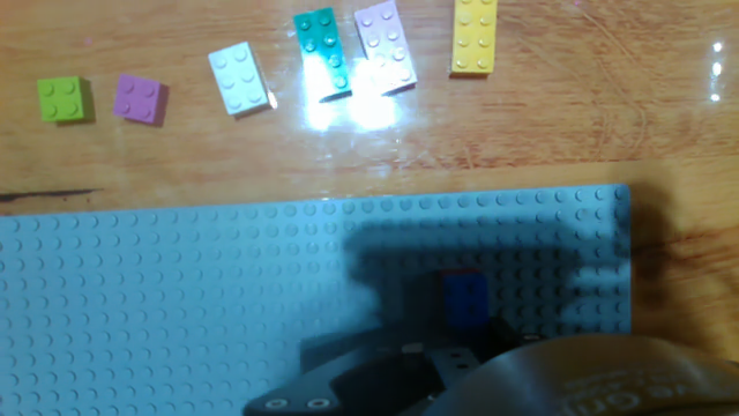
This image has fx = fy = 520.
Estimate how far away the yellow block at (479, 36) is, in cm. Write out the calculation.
Physical size ≈ 1.6 cm
Opposite edges: (454, 35), (495, 38)
Size in pixels = sqrt((495 - 454)^2 + (38 - 35)^2) = 41 px
Depth = focal length * physical size / size in pixels = 520 * 1.6 / 41 = 20.3 cm
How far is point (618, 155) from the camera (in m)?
0.218
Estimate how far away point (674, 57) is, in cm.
21.5
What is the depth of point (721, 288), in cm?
22.3
